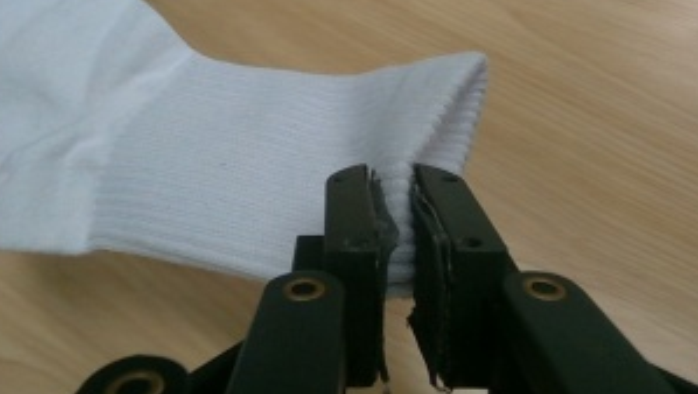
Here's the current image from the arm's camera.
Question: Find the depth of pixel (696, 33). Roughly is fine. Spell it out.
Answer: Twenty centimetres.

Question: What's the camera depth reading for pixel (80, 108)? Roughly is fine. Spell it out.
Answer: Seventeen centimetres.

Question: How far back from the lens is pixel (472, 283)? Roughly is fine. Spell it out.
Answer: Seven centimetres.

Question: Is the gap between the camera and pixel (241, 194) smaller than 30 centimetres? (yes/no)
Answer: Yes.

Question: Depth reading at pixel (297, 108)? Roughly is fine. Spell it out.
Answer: Fourteen centimetres.

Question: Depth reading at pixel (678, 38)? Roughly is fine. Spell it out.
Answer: Twenty centimetres.

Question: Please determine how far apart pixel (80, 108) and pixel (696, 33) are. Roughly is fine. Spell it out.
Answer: Twenty-four centimetres.

